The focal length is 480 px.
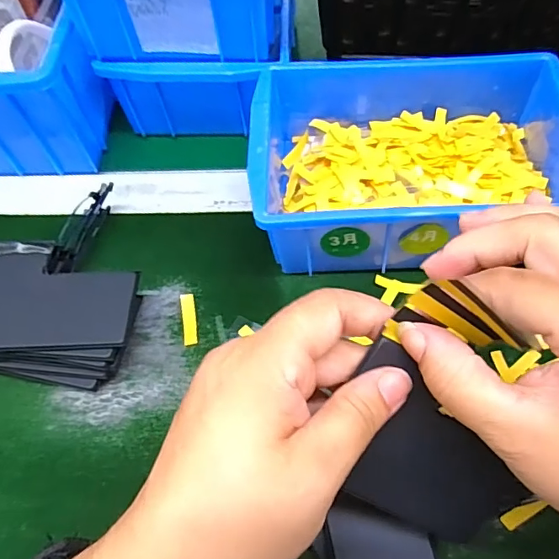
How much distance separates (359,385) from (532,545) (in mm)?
137

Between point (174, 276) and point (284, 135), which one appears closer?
point (174, 276)

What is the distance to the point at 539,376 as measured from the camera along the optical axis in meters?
0.14

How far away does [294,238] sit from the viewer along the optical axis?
10.83 inches

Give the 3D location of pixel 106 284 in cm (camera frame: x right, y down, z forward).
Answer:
(-9.4, 0.4, 28.0)

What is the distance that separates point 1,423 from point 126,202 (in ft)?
0.52

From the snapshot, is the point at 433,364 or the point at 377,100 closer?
the point at 433,364

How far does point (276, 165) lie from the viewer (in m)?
0.34

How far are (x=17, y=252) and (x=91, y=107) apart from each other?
12.9 centimetres

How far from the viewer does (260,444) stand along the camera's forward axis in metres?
0.14

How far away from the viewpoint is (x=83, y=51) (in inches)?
13.87

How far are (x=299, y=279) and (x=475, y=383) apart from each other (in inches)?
6.84

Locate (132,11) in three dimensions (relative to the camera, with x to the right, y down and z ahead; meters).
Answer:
(-0.086, -0.161, 0.320)

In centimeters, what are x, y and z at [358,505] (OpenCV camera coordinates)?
(3.8, 10.9, 21.6)

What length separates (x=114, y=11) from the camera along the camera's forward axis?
12.61 inches

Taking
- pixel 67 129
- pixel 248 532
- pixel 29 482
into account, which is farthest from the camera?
pixel 67 129

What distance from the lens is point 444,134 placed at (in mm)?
324

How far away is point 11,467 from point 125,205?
0.582ft

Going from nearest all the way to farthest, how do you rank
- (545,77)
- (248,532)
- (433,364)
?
(248,532), (433,364), (545,77)

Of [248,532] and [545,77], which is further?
[545,77]

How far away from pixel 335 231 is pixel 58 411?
0.18 m

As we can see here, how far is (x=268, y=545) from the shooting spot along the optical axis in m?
0.13

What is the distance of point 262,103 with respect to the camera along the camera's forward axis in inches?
12.30
